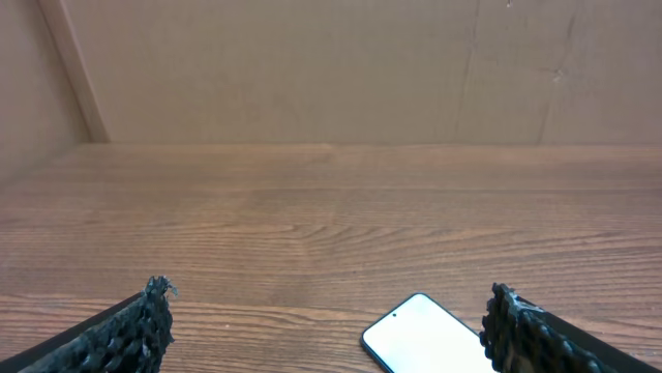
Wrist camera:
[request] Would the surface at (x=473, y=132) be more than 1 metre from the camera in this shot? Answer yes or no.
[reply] No.
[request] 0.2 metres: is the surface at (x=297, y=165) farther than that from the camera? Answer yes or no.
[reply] Yes.
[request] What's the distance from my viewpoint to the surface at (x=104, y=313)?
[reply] About 0.075 metres.
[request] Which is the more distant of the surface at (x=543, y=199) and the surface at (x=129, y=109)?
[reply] The surface at (x=129, y=109).
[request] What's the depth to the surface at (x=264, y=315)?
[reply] About 0.297 metres.
